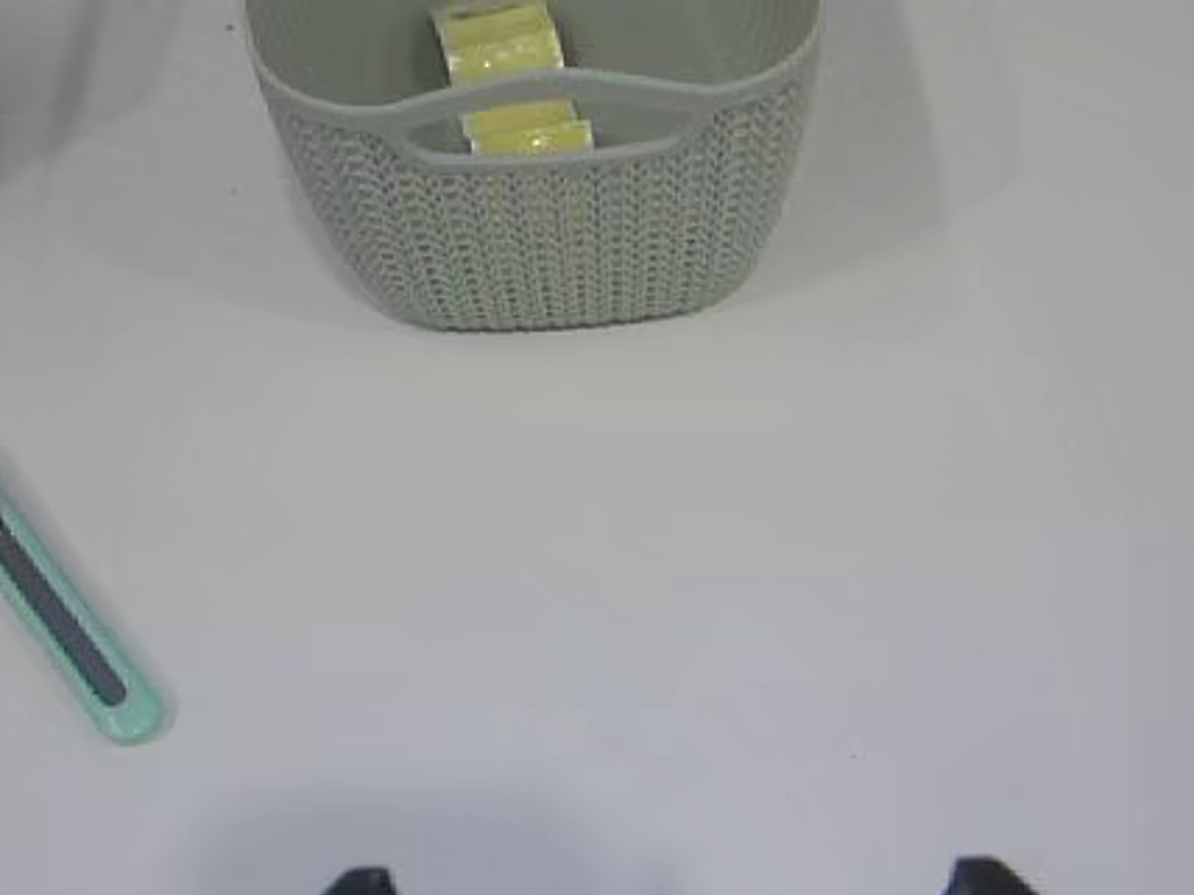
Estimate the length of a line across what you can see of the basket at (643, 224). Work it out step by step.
Physical span ~ 13.2 cm
Edges: (294, 165), (790, 165)
Apparent span = 790 - 294 = 496 px
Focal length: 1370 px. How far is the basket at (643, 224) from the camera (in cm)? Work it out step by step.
Depth = focal length * physical span / apparent span = 1370 * 13.2 / 496 = 36.5 cm
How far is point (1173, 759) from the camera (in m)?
0.343
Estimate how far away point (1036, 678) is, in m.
0.355
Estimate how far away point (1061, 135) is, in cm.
46.2
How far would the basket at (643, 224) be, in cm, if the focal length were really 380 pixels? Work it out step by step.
Depth = focal length * physical span / apparent span = 380 * 13.2 / 496 = 10.1 cm
